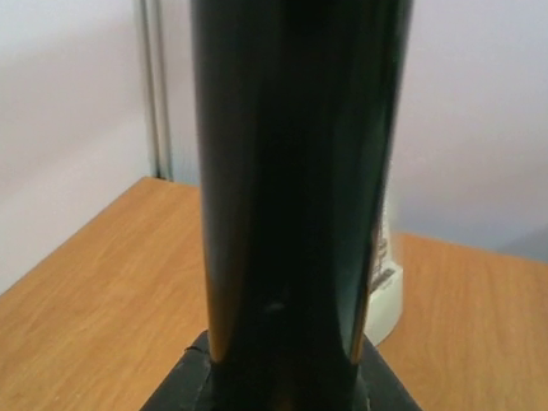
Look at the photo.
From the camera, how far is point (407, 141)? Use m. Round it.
It's about 0.70 m away.
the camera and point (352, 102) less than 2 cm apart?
No.
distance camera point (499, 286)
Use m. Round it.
0.62 m from the camera.
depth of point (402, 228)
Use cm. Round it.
Roughly 76 cm from the viewpoint.
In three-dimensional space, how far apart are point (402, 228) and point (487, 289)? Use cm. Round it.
I'd say 17 cm.
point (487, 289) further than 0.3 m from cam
Yes.
